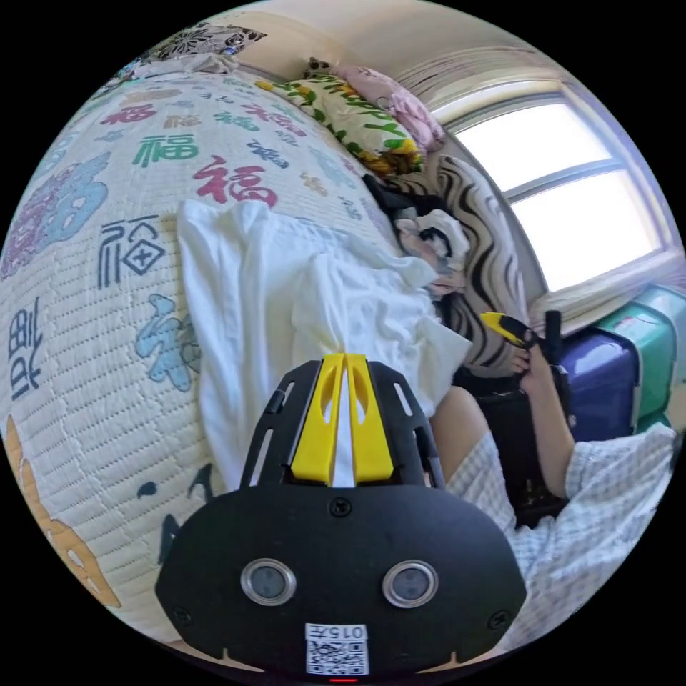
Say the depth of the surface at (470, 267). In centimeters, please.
Its depth is about 56.5 centimeters.
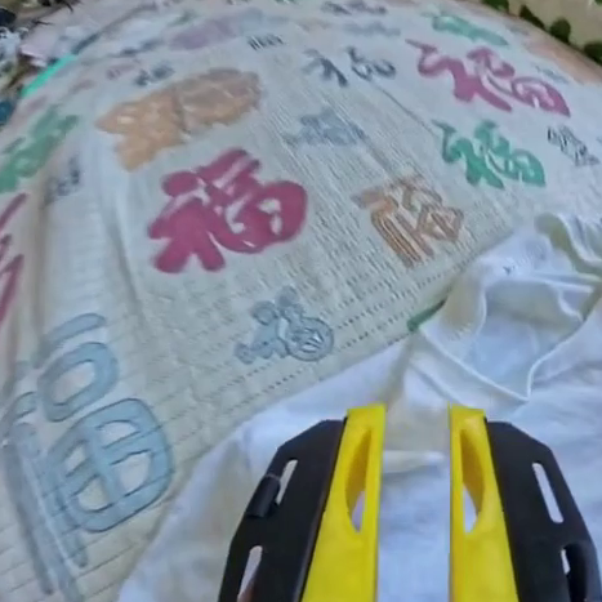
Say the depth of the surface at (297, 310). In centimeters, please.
Its depth is about 25.8 centimeters.
